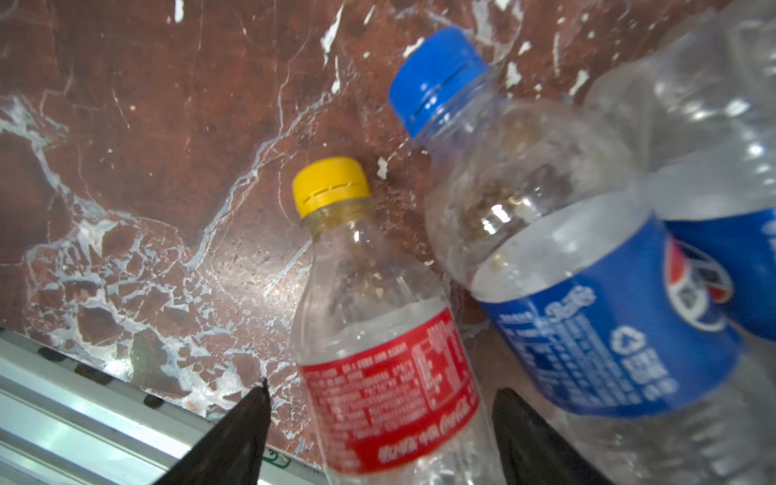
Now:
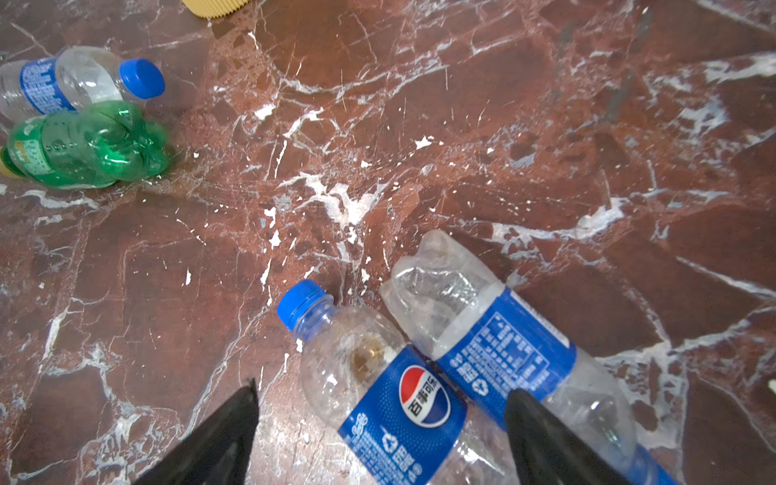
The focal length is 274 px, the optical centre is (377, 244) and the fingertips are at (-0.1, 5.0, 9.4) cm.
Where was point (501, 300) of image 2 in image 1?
out of view
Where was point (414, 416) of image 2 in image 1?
[686, 309]
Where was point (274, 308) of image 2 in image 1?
[345, 99]
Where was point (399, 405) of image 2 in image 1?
[662, 286]
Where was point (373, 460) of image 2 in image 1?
[570, 355]
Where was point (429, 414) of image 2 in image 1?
[706, 308]
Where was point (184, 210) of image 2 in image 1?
out of view
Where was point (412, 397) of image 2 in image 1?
[685, 278]
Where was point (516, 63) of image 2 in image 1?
out of view
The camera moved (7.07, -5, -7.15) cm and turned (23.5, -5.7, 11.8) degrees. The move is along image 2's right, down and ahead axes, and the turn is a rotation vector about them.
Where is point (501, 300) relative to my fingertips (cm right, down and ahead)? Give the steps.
Same point in image 1: out of view, so can't triangulate
Estimated depth ≈ 13.0 cm
Right of the camera ≈ 5.9 cm
Down from the camera ≈ 2.5 cm
Offset = (right, down, depth) - fingertips = (5.9, 2.5, 13.0) - (-0.1, 5.0, 9.4) = (6.0, -2.5, 3.6) cm
Would closing now pinch that exact spot? no
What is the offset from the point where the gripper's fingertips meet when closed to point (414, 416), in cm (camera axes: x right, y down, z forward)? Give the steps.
Same point in image 1: (686, 309)
Lens distortion: small
With the camera's turn undone = (686, 309) rotated by (-23.5, 5.7, -11.8) degrees = (841, 372)
Parallax in x = 841 - 414 = 427 px
Pixels from centre = 841 - 377 = 464 px
Depth = (focal length · move right - pixels from centre · move ahead) / parallax = (274 · 7.07 - 464 · (-7.15)) / 427 = (1937.18 - (-3317.6)) / 427 = 5254.78 / 427 = 12.3 cm
Right of the camera ≈ 1.7 cm
Down from the camera ≈ 7.3 cm
Offset = (right, down, depth) - fingertips = (1.7, 7.3, 12.3) - (-0.1, 5.0, 9.4) = (1.8, 2.3, 2.9) cm
Would closing now pinch that exact spot? no
